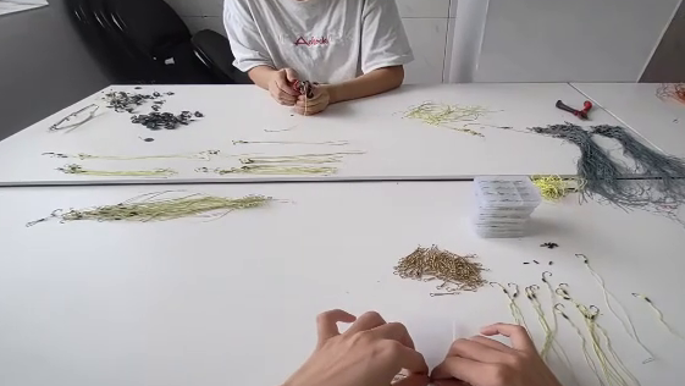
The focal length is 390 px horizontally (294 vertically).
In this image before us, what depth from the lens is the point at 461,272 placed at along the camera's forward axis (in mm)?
420

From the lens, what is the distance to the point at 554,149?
67.1cm

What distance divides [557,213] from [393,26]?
0.730m

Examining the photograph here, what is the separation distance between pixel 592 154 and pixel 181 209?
0.676 meters

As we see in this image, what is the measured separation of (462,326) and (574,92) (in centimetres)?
90.7

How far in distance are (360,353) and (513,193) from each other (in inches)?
11.75

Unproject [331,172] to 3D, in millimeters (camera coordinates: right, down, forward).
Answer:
(-13, -39, 653)

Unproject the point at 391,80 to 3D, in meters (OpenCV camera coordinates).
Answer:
(0.132, -0.362, 1.028)

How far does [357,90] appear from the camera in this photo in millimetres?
962

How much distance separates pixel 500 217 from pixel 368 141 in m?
0.380

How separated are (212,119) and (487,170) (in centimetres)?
59.0

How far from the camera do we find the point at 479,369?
0.795ft

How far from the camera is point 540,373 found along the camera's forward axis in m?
0.238

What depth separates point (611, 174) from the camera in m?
0.587

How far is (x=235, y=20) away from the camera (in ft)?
3.404

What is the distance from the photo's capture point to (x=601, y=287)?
0.378 metres

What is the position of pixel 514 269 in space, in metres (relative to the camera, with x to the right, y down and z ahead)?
(0.205, 0.118, 0.419)

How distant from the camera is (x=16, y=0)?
1.351 m
